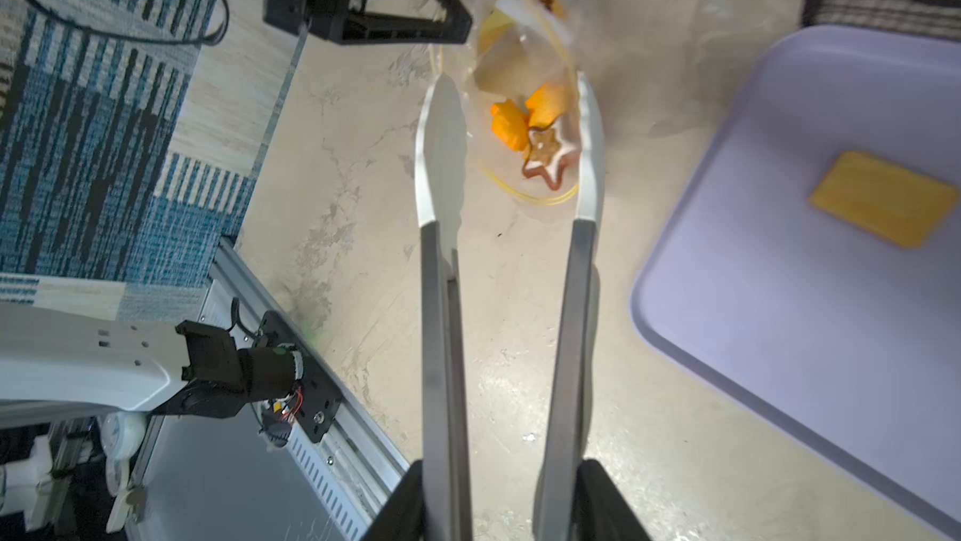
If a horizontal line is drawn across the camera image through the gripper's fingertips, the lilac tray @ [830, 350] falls above it.
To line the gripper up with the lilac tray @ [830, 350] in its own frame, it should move 199 millimeters right and 48 millimeters down.
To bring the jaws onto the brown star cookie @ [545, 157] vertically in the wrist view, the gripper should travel 38 millimeters up.
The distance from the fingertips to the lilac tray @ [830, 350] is 237 millimeters.
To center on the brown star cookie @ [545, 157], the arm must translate right.
